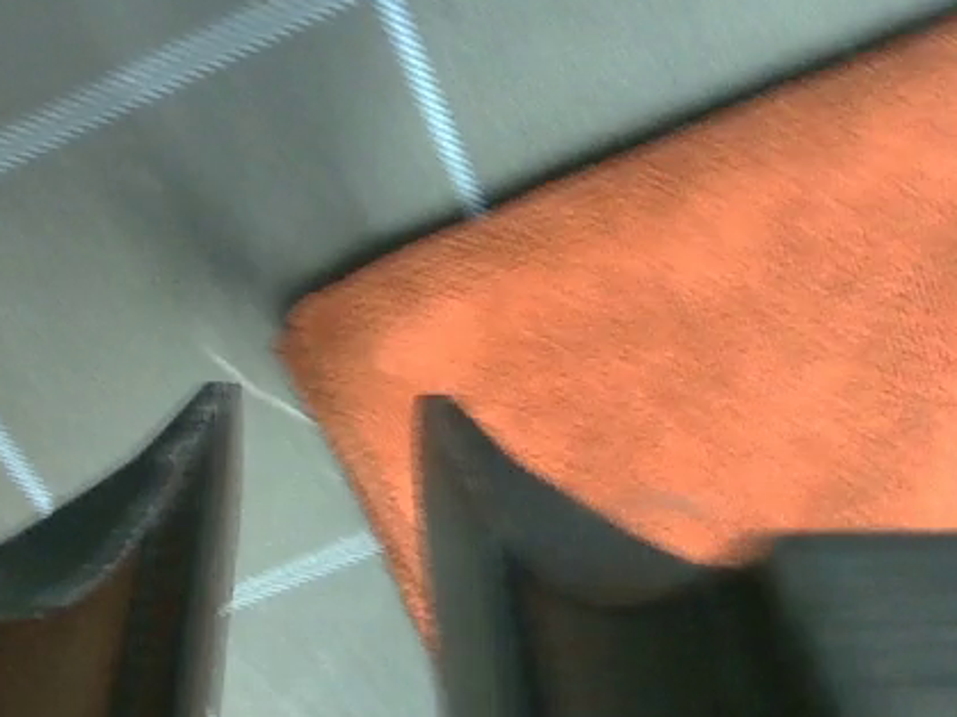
* **the rust-brown towel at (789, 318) depth along approach from the gripper tips:** 1 inch.
